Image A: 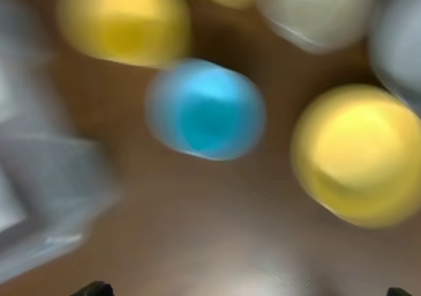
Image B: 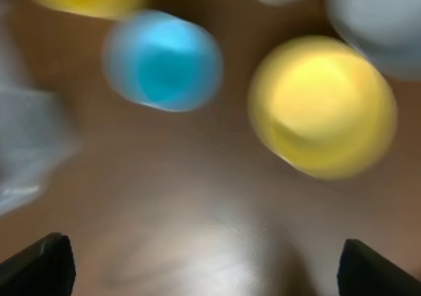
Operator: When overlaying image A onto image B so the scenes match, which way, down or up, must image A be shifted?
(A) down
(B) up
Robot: B
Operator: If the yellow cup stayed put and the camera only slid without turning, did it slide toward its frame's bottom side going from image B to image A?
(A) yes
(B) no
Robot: B
